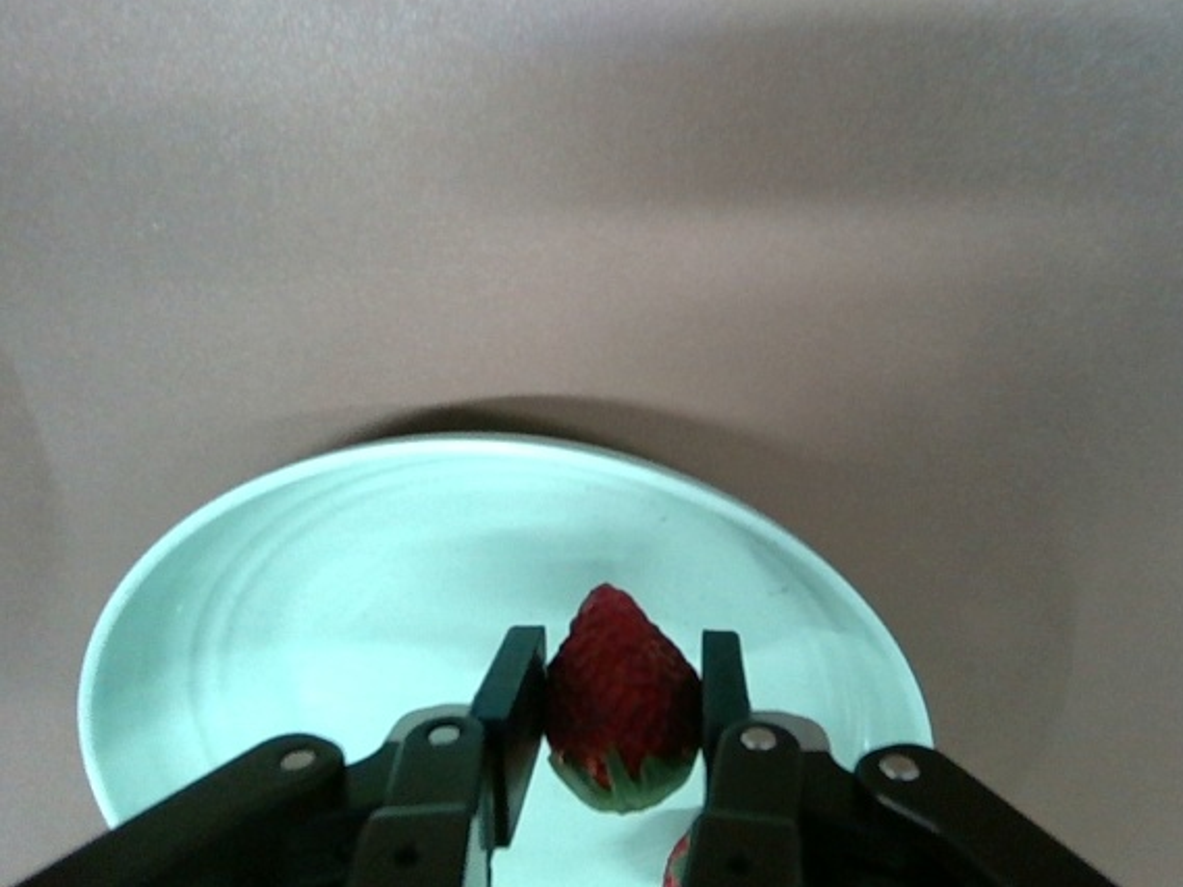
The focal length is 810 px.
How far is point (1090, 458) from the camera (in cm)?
18.0
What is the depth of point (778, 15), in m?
0.14
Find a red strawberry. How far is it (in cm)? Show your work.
Location: (626, 692)
Endpoints: (623, 593), (623, 811)
Span in the image = 811 - 593 = 218 px
Physical span ≈ 3.7 cm
Distance = focal length · physical span / span in the image = 810 · 3.7 / 218 = 13.7 cm
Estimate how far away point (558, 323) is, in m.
0.17
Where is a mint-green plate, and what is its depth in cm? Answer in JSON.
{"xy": [339, 595], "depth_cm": 19.3}
